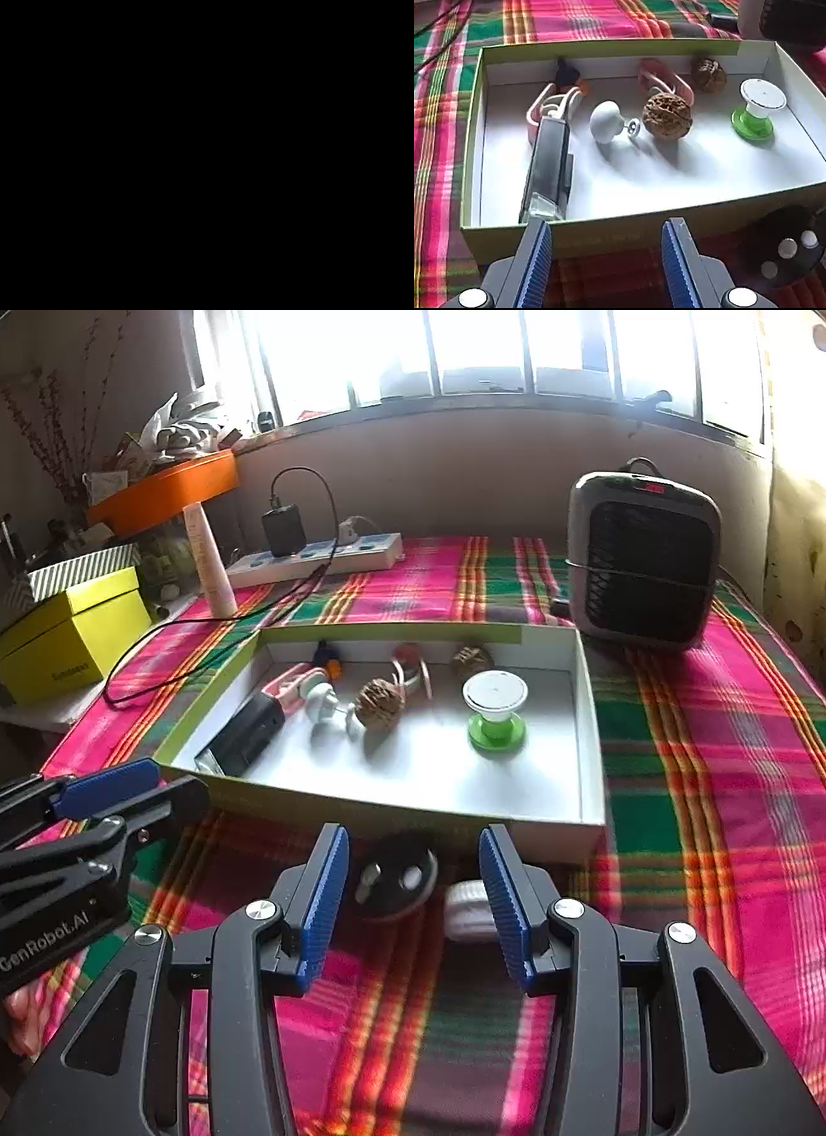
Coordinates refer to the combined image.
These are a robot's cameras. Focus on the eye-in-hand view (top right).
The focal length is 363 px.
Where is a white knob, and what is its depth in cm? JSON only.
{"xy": [606, 119], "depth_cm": 21.3}
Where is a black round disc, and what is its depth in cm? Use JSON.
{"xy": [782, 249], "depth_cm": 15.7}
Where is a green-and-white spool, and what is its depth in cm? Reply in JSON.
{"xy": [756, 111], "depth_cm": 23.3}
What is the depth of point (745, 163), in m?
0.226
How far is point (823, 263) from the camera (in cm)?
16.7
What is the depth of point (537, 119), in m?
0.226
